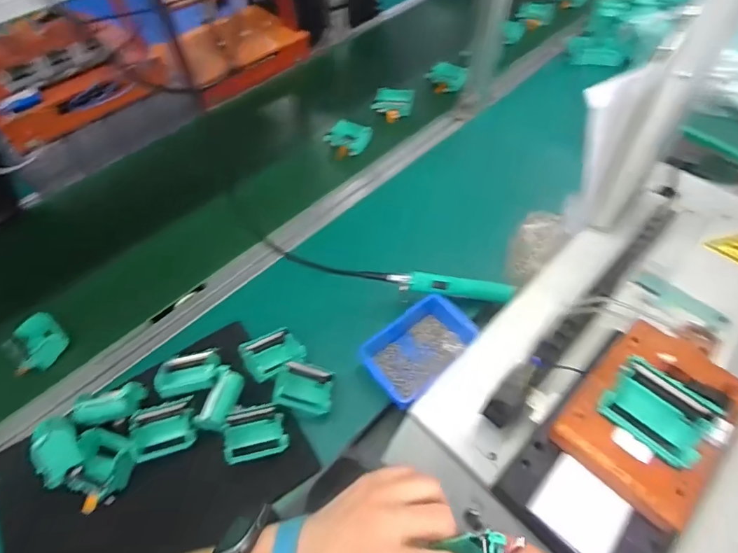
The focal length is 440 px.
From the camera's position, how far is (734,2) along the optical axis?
14.88 inches

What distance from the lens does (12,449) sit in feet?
1.85

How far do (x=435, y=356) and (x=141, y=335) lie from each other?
1.448 feet

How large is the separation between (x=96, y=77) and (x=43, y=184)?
24.1 centimetres

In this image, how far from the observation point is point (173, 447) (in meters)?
0.55

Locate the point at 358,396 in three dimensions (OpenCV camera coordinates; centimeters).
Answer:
(-1.4, 16.0, 60.2)

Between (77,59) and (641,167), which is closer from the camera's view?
(641,167)

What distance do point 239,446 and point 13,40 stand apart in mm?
857

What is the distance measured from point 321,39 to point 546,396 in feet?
3.45

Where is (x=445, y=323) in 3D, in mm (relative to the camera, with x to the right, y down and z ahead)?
(109, 65, 641)

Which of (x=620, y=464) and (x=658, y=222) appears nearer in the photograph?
(x=620, y=464)

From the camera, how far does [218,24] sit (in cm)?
100.5

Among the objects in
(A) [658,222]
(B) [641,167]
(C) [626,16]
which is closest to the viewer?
(B) [641,167]

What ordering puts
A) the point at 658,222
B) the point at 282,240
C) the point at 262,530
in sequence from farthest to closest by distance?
the point at 282,240
the point at 658,222
the point at 262,530

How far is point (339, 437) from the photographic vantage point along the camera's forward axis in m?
0.58

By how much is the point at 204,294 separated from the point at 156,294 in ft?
1.06

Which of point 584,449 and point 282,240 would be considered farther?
point 282,240

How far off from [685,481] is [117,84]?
1.07m

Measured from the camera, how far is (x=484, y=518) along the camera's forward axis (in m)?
0.47

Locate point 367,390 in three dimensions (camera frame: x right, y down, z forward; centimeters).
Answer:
(-0.3, 15.3, 60.7)

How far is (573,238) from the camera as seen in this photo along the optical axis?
0.60 metres

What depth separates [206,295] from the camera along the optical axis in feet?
2.34

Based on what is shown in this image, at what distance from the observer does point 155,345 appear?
0.67m
